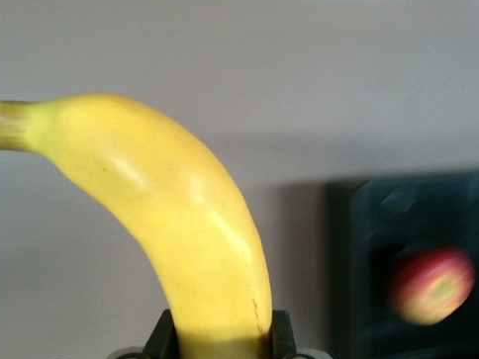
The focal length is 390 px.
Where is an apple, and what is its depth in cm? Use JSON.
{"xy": [431, 282], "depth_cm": 37.1}
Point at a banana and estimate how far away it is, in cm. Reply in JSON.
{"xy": [121, 150], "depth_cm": 11.5}
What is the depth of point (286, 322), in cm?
15.0
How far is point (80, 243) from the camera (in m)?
0.369
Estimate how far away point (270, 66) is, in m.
0.379
